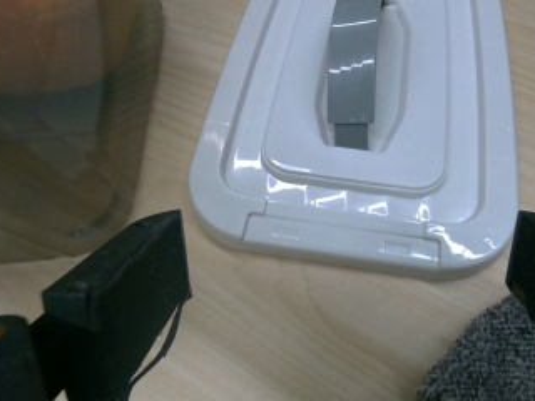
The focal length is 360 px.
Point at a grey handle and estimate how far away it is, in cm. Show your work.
Pixel: (358, 72)
Edges: (328, 71), (375, 75)
Apparent span = sqrt((375 - 328)**2 + (75 - 71)**2) = 47 px
Actual span ~ 2.5 cm
Distance = focal length * actual span / apparent span = 360 * 2.5 / 47 = 19.1 cm
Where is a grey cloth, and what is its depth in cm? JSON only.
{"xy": [504, 363], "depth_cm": 13.3}
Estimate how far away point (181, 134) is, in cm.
21.5
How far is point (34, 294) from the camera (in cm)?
17.4
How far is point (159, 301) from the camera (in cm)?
7.4
